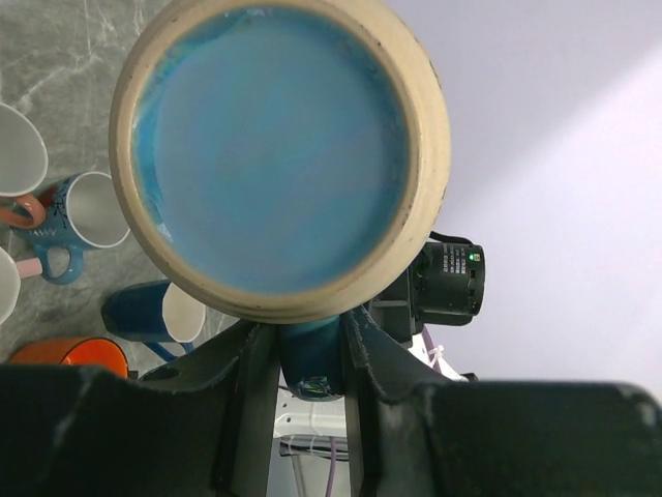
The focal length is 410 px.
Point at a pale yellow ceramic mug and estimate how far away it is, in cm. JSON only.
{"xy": [281, 137], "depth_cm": 9.8}
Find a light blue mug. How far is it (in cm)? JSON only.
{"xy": [84, 222], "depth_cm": 44.3}
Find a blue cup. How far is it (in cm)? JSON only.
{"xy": [155, 315], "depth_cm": 48.6}
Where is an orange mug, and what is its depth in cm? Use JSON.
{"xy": [79, 351], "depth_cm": 41.0}
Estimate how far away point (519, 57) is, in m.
0.68
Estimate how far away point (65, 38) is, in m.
0.52
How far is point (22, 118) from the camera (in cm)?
35.6
